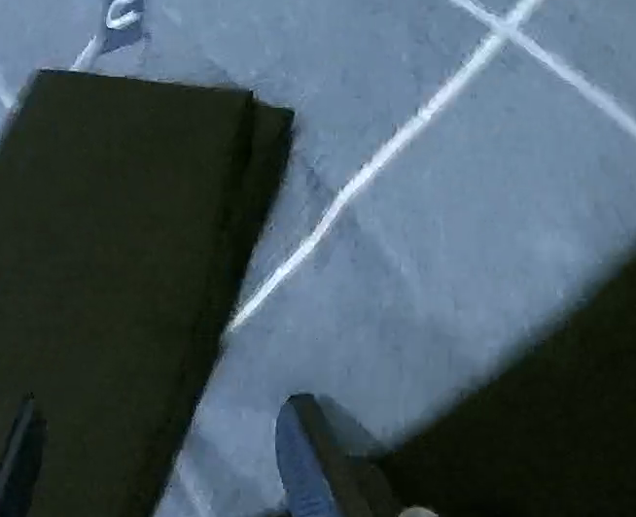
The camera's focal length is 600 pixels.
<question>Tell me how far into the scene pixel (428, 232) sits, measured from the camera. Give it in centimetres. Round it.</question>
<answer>12 centimeters.</answer>
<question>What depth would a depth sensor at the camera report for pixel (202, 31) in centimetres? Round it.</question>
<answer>16 centimeters.</answer>
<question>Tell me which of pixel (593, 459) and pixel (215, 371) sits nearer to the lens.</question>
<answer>Pixel (593, 459).</answer>
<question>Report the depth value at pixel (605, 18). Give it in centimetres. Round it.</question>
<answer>11 centimeters.</answer>
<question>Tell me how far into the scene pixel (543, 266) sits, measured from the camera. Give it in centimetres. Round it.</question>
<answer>10 centimeters.</answer>
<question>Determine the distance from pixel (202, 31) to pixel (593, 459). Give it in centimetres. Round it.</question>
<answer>15 centimeters.</answer>
